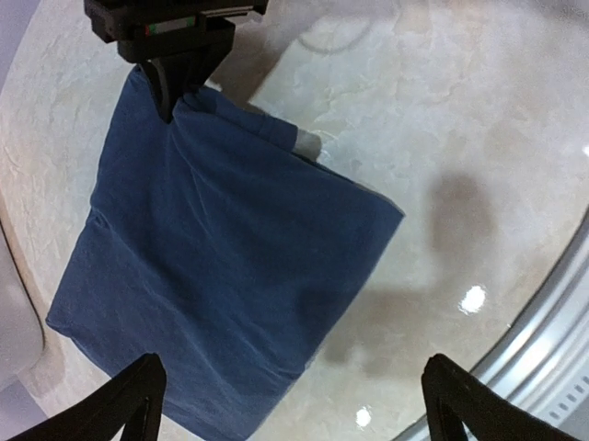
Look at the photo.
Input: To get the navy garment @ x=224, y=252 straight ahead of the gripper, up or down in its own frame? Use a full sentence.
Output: In the gripper's own frame, pointing straight at the navy garment @ x=224, y=252 requires the gripper to move down.
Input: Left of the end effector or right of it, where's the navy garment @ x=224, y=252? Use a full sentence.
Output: In this image, the navy garment @ x=224, y=252 sits on the gripper's left.
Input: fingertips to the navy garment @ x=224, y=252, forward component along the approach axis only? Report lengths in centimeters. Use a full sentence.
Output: Ignoring sideways offset, the navy garment @ x=224, y=252 is ahead of the fingertips along the gripper's axis by 11.4cm.
